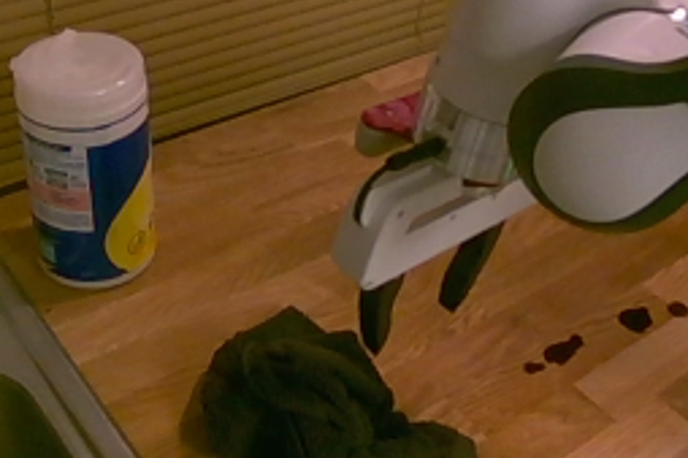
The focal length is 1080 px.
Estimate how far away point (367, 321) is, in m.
0.79
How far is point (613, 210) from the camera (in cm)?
56.3
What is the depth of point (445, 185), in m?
0.70
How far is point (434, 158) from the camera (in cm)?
69.8
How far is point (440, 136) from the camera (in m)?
0.69
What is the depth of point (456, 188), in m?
0.71
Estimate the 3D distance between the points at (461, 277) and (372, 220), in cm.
17.9
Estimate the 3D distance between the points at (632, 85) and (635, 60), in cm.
2.5
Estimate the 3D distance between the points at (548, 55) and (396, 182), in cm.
12.4
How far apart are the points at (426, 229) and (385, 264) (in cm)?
3.7
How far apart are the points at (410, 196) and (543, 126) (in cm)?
13.8
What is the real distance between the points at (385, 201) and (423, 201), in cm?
2.7
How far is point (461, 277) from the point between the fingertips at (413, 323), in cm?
5.2
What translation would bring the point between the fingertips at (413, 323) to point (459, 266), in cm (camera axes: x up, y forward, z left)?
4.3, 0.7, -3.6
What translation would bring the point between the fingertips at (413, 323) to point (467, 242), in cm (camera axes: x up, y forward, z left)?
6.3, -0.6, -4.1
